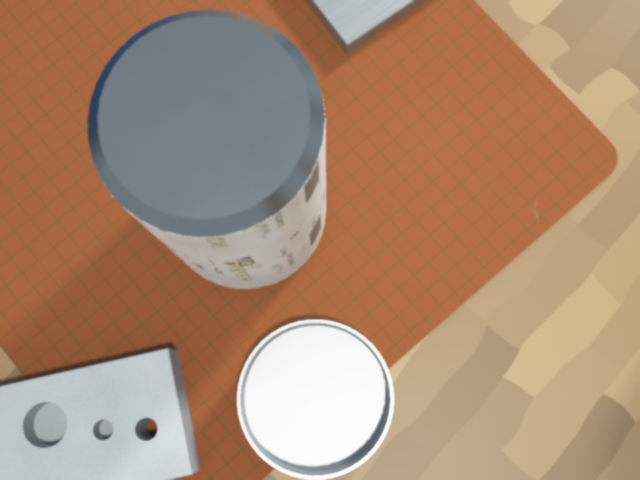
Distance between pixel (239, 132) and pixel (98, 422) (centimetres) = 14.7
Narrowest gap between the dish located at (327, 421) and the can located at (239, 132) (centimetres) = 1.9
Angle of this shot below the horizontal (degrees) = 79
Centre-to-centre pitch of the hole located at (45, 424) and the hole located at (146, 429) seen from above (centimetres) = 3.8
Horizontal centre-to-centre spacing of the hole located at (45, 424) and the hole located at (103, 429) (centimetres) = 2.2
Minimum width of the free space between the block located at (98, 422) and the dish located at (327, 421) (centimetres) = 2.2
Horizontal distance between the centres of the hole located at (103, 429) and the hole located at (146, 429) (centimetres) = 1.6
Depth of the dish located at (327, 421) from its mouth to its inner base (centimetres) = 1.7
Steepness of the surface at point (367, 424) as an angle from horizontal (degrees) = 0
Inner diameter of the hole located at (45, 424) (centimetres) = 1.7
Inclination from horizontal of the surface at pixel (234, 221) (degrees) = 45
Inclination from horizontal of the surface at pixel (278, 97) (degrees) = 0
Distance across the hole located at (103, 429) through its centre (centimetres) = 0.8
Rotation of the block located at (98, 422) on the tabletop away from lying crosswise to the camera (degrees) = 13
